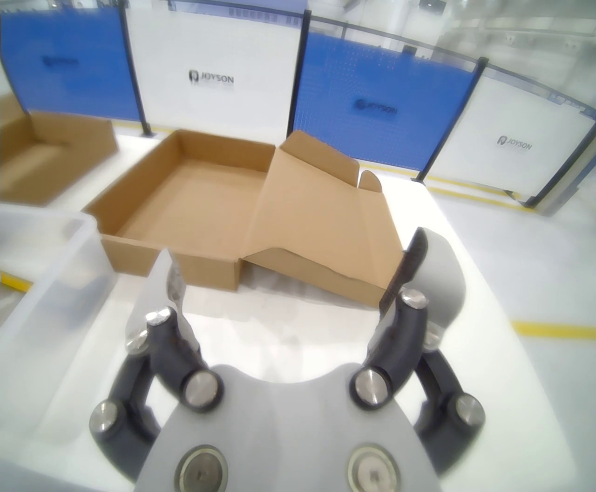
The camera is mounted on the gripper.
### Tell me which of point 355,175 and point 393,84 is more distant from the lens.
point 393,84

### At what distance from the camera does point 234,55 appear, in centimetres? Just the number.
181.9

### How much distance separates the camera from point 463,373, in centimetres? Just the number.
26.7

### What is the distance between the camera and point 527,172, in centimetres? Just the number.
237.6

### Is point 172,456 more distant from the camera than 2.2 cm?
yes

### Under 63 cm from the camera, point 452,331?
yes

